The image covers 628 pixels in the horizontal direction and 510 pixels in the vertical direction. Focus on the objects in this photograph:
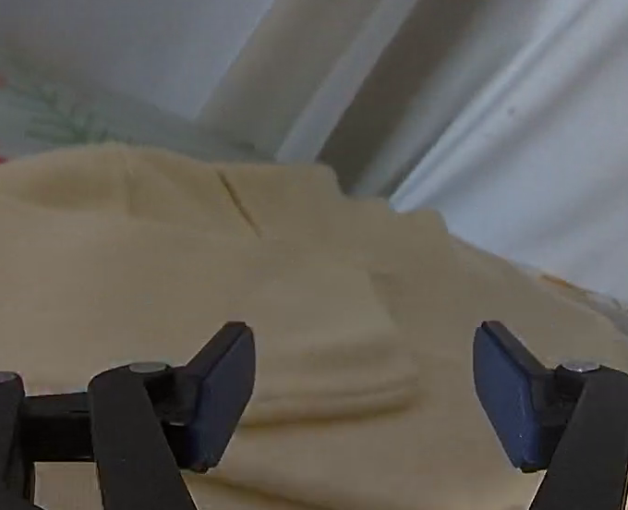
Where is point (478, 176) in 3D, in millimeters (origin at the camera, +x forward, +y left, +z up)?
(478, -116, 55)

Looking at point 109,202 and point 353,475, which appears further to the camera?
point 109,202

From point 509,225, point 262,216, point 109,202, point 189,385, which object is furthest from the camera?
point 509,225

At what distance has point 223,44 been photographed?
38.3 cm

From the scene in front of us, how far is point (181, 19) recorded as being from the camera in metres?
0.370

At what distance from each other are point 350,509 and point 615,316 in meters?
0.394

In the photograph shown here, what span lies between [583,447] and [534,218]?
46.4 cm

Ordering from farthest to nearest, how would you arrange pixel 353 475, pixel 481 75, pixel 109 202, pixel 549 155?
1. pixel 549 155
2. pixel 481 75
3. pixel 109 202
4. pixel 353 475

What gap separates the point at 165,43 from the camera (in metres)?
0.378

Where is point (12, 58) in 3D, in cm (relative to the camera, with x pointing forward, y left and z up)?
(33.9, 16.5, 10.1)

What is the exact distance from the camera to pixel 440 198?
48.7cm

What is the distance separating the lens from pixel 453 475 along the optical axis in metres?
0.287

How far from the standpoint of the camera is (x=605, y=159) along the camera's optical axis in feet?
1.591

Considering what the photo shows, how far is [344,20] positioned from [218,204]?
137mm

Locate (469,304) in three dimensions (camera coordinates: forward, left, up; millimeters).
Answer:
(391, -89, -29)

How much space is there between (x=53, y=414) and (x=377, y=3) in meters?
0.340

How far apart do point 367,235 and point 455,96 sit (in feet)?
0.395

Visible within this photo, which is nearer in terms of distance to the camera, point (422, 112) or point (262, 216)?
point (262, 216)

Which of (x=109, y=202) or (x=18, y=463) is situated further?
(x=109, y=202)

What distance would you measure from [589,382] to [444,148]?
1.244 feet

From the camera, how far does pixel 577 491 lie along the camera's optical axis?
0.070 m

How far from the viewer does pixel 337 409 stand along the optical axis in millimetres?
274

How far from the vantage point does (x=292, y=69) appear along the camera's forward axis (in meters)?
0.402
